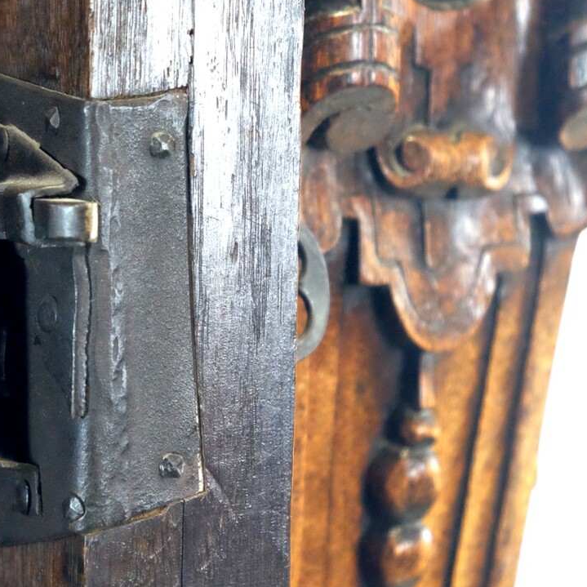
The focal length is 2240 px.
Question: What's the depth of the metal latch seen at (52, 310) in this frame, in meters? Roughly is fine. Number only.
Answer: 0.53

